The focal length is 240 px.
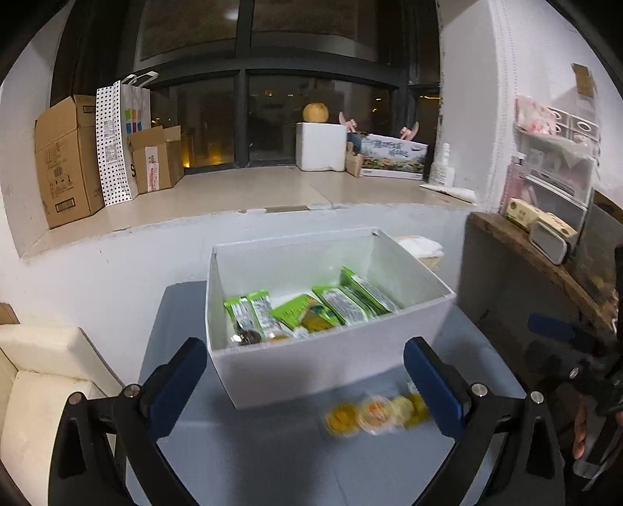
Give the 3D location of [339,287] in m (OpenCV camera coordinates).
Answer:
(0.058, 0.031, 0.423)

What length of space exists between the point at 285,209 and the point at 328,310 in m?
0.23

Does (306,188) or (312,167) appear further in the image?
(312,167)

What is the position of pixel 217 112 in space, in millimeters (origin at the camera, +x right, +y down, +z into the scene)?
(-357, -623, 752)

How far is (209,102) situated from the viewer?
71.6cm

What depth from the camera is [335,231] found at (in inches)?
15.58

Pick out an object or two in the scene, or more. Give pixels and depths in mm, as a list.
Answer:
- box (331, 358): 234 mm
- counter (273, 459): 198 mm
- cups (376, 413): 220 mm

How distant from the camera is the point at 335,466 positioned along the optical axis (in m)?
0.19

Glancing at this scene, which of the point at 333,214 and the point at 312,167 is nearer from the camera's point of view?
the point at 333,214

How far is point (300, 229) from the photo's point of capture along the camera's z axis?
0.50m

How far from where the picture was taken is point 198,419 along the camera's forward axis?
0.23m

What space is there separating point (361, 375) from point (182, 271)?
41.3cm

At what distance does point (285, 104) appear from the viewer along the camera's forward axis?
2.646ft

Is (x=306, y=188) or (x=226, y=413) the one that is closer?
(x=226, y=413)

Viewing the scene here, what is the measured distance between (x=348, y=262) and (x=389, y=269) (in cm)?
7.9

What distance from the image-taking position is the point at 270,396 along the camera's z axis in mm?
248

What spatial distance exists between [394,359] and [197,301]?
35.2 cm

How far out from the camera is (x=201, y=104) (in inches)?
28.05
